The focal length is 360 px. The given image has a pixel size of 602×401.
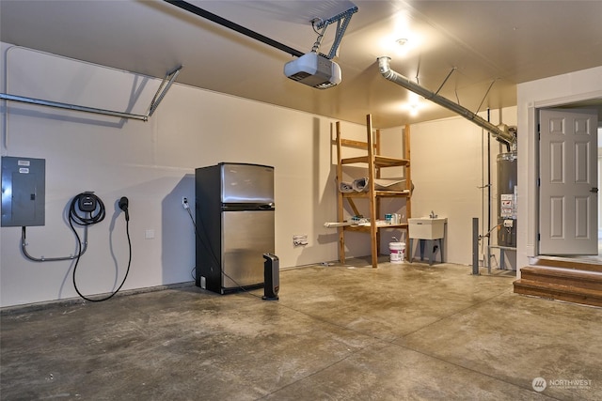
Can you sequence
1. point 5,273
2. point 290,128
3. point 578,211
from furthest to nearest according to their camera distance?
point 290,128, point 578,211, point 5,273

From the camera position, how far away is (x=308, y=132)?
259 inches

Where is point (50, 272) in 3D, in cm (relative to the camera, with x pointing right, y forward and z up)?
(-272, 395, -79)

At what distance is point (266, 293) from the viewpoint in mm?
4242

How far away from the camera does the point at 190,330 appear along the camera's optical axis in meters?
3.24

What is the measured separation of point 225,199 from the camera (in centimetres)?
445

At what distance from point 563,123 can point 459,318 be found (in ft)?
10.8

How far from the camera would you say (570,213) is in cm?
492

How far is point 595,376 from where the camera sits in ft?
7.76

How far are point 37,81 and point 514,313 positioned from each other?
557 centimetres

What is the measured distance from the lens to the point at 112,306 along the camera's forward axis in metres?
3.96

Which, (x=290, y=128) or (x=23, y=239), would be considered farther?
(x=290, y=128)

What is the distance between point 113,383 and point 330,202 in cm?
511

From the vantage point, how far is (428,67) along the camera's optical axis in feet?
14.3

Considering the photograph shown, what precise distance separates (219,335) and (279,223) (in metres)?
3.11

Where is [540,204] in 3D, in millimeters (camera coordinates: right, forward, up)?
(3230, 4902, -51)

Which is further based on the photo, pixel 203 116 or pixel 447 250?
pixel 447 250

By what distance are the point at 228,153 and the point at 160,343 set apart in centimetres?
312

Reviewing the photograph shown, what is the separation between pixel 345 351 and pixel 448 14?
9.56ft

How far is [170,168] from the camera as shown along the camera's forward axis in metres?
4.87

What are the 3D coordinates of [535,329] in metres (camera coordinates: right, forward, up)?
(2.08, 3.23, -1.14)

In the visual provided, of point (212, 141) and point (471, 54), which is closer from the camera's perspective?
point (471, 54)

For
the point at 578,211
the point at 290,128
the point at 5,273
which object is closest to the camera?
the point at 5,273
